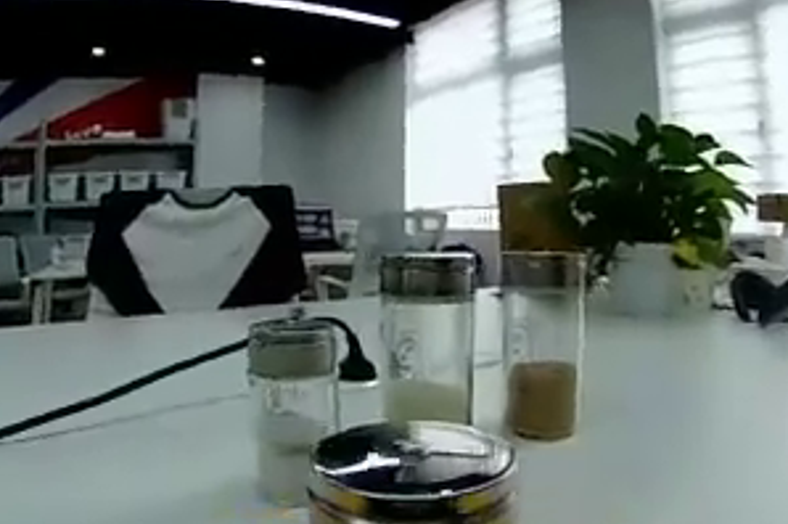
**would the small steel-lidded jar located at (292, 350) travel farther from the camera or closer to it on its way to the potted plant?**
farther

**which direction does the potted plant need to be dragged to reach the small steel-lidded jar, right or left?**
left

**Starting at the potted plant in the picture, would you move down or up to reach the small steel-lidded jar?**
down

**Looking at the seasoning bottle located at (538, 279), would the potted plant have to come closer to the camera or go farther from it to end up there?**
closer

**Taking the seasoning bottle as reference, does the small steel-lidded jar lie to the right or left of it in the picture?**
left

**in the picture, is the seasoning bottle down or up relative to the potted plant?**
down

